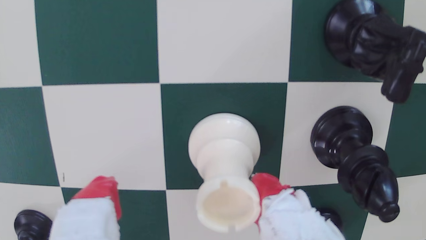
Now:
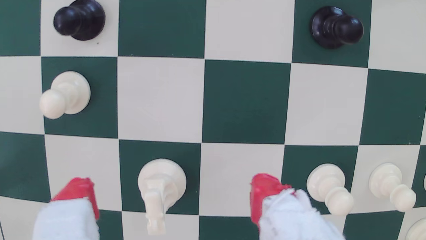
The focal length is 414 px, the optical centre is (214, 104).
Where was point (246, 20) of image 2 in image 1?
[216, 235]
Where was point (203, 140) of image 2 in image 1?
out of view
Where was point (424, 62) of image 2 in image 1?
[421, 234]
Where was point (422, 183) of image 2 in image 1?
out of view
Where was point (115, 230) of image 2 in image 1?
out of view
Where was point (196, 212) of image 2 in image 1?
out of view
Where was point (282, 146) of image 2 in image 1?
out of view
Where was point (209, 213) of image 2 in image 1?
out of view
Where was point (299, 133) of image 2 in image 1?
out of view
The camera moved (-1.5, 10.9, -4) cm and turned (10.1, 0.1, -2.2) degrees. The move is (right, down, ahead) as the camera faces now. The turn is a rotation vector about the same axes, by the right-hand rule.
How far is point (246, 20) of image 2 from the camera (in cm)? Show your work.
Same point in image 1: (216, 235)
Lens distortion: too large to triangulate
Estimated depth: about 17.4 cm
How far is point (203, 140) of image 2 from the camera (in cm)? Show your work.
Same point in image 1: out of view, so can't triangulate
Estimated depth: about 18.6 cm
